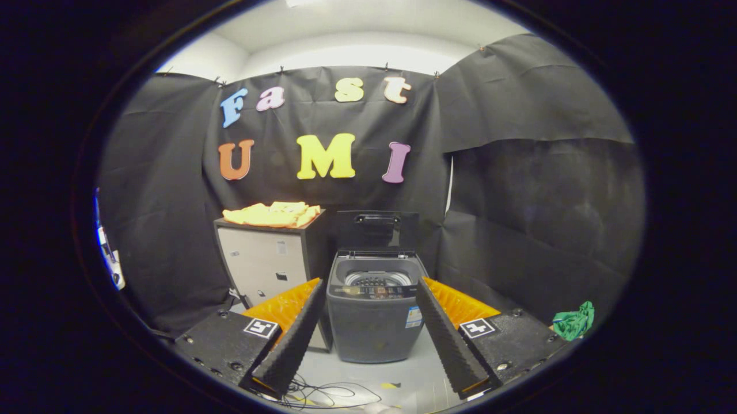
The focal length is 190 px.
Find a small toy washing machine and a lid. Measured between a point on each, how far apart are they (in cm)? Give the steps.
Small toy washing machine: pixel (377, 271), depth: about 77.9 cm
Lid: pixel (375, 232), depth: about 78.7 cm
Gap in the image plane: about 20.3 cm
Depth gap = 78.7 - 77.9 = 0.8 cm
Distance = sqrt(gap in the image plane^2 + depth gap^2) = sqrt(20.3^2 + 0.8^2) = 20.3 cm
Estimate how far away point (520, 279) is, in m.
0.548
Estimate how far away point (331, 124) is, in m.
1.019
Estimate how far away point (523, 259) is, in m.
0.564
